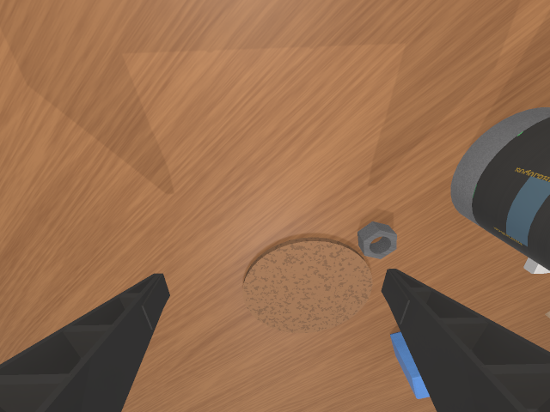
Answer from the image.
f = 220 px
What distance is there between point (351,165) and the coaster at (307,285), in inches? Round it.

3

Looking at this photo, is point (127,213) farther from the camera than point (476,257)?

No

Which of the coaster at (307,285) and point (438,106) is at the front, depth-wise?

point (438,106)

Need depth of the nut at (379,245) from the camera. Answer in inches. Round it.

5

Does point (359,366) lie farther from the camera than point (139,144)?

Yes

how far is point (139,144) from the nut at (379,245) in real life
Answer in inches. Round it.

6

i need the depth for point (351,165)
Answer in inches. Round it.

5

